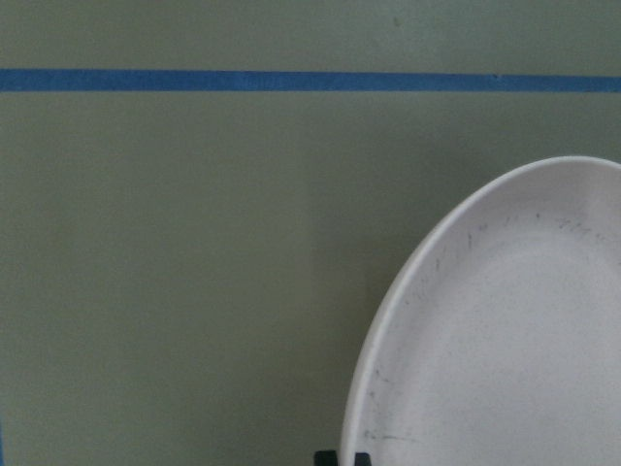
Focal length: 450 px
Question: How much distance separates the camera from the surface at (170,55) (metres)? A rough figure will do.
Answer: about 0.21 metres

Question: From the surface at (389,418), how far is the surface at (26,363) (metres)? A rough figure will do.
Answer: about 0.16 metres

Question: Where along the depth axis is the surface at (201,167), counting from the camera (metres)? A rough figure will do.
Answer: about 0.21 metres

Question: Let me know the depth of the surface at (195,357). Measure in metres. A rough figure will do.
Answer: about 0.21 metres

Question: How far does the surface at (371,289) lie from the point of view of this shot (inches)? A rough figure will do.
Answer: about 9 inches

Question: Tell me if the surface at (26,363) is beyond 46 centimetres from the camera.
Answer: nope

